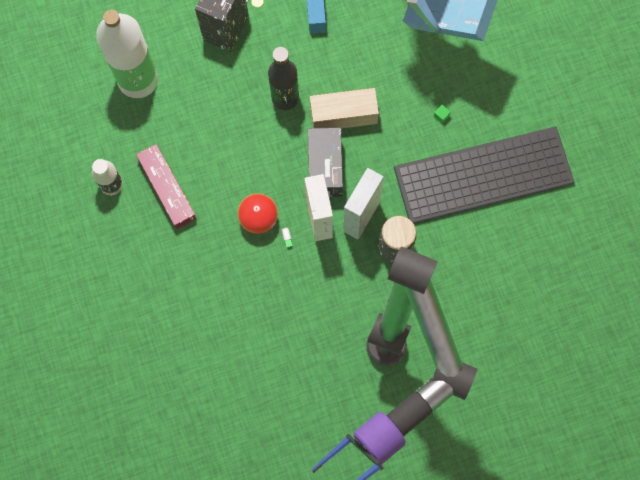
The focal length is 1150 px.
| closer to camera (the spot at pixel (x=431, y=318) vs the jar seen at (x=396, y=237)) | The spot at pixel (x=431, y=318). |
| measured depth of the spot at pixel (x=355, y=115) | 2.39 m. |
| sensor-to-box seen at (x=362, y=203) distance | 2.22 m. |
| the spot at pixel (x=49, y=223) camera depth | 2.41 m. |
